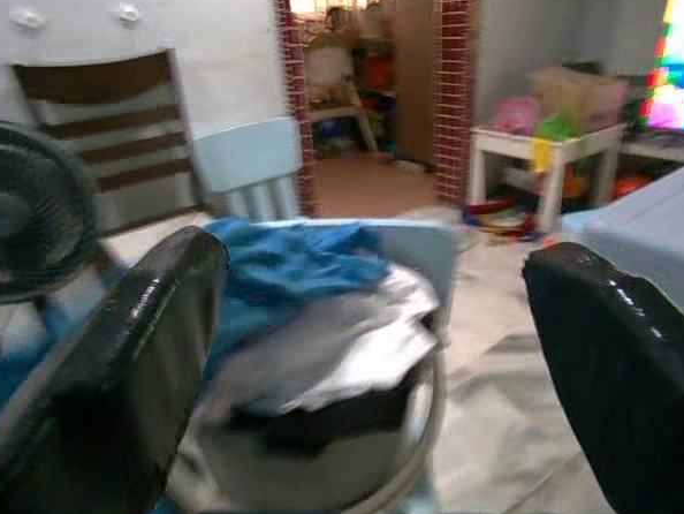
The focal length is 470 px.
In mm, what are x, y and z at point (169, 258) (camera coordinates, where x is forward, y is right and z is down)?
(82, -30, 0)

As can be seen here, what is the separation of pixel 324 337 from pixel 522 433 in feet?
2.830

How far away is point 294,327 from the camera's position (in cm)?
45.8

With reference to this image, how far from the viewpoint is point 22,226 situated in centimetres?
66.3

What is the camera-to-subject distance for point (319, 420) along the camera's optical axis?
396mm

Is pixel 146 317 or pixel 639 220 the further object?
pixel 639 220

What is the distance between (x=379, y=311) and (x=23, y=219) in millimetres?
537

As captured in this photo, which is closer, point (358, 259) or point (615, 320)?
point (615, 320)

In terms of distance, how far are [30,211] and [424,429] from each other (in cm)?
61.6

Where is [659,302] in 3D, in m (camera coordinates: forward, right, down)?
(0.073, 0.050, 0.007)

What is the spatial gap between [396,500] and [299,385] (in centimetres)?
17.2

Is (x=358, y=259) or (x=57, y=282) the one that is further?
(x=57, y=282)

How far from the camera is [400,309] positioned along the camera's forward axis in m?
0.504

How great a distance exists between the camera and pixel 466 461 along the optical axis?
1.057 meters

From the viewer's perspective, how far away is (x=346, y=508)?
47.1cm

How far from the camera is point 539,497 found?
96.4 centimetres

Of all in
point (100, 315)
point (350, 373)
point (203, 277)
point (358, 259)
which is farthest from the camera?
point (358, 259)

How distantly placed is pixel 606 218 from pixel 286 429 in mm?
313

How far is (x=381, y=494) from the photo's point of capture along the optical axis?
0.478m

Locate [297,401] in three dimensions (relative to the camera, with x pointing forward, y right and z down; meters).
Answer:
(0.417, -0.040, 0.129)

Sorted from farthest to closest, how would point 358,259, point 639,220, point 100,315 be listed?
point 358,259 > point 639,220 > point 100,315

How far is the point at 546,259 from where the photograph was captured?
0.094 m

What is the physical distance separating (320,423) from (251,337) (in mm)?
107
